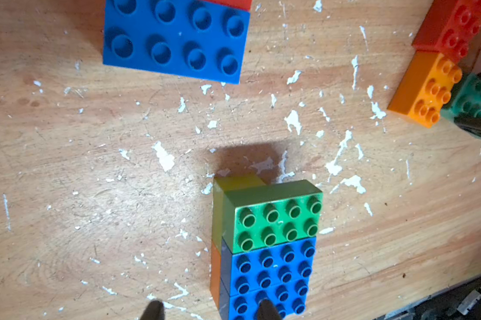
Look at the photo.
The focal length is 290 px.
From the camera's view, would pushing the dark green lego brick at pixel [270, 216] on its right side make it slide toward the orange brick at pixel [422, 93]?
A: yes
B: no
B: no
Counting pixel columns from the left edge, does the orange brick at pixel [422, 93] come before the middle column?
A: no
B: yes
A: no
